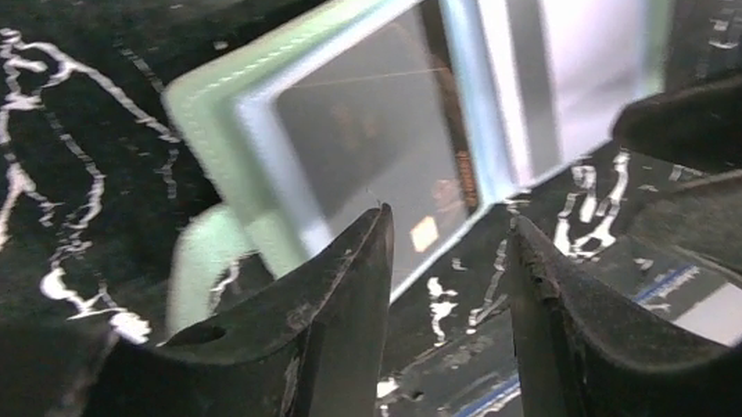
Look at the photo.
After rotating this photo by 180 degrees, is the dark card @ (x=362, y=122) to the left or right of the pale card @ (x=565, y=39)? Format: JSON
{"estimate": "right"}
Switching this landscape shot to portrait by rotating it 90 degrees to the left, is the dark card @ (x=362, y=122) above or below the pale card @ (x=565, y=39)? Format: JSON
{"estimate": "below"}
